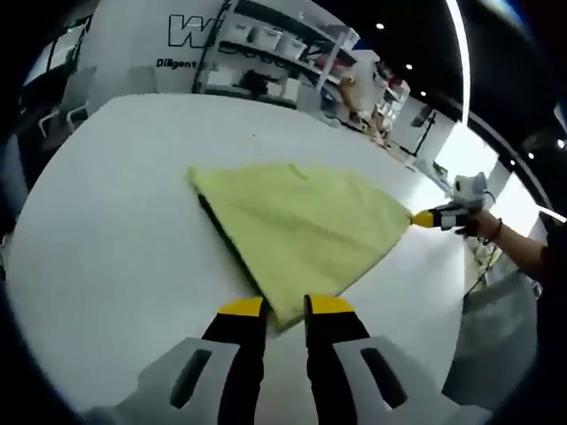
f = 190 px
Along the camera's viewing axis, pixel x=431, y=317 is 17.2 centimeters out.
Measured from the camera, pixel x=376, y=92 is 126.6 centimeters away.
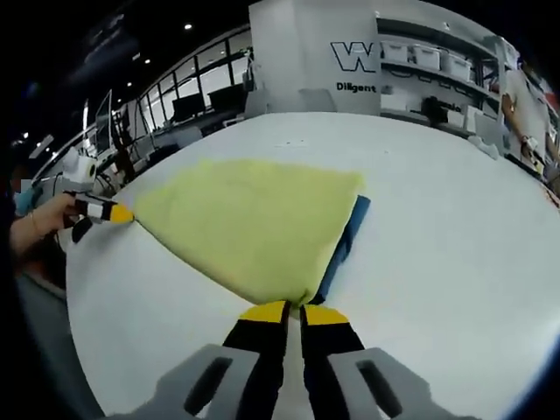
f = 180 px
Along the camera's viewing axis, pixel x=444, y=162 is 30.4 centimeters out.
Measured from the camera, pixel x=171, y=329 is 11.0 centimeters away.
